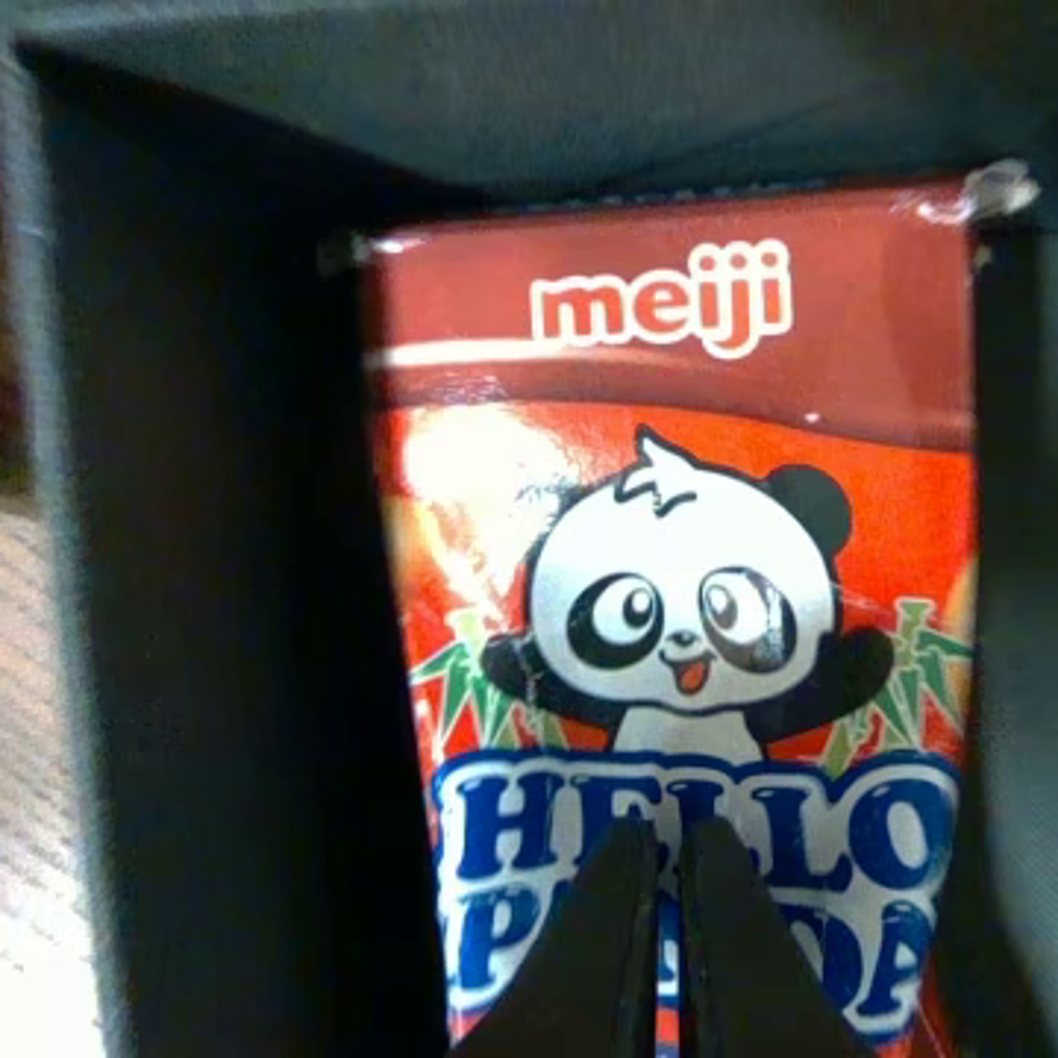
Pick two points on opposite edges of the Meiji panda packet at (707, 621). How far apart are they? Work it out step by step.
Physical size ≈ 5.3 cm
Edge pixels: (402, 626), (969, 618)
Size in pixels = √((969 − 402)² + (626 − 618)²) = 567 px
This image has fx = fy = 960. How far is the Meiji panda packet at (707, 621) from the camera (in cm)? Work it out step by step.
Distance = focal length × physical size / size in pixels = 960 × 5.3 / 567 = 9.0 cm
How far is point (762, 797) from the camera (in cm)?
9.0
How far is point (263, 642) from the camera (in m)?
0.092
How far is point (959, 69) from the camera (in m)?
0.069
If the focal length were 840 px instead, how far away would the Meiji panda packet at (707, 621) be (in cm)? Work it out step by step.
Distance = focal length × physical size / size in pixels = 840 × 5.3 / 567 = 7.9 cm
